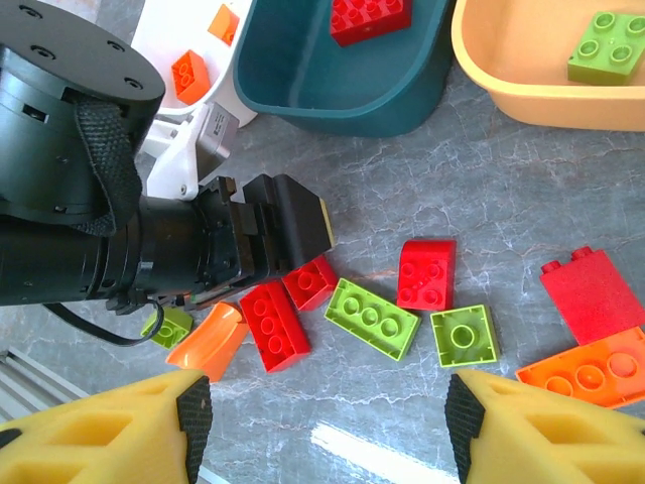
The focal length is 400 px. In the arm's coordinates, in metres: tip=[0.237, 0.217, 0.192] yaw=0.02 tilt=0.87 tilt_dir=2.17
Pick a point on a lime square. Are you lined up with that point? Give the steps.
Lime square: pixel (464, 335)
Going straight down, the gripper lands at: (478, 357)
Error right in the picture ≈ -0.008 m
Error up in the picture ≈ 0.012 m
Picture right, in the arm's axes = (cos(yaw), sin(yaw)) = (cos(0.02), sin(0.02)) = (1.000, 0.020)
Picture up, in the arm's axes = (-sin(yaw), cos(yaw)) = (-0.020, 1.000)
Move = error right × picture right + error up × picture up = -0.008 × (1.000, 0.020) + 0.012 × (-0.020, 1.000) = (-0.008, 0.012) m
Goal = tip + move = (0.237, 0.217) + (-0.008, 0.012) = (0.229, 0.229) m
Distance to move = √((-0.008)² + 0.012²) = 0.014 m
Lined up (within 0.02 m)? 0.014 < 0.02, so yes
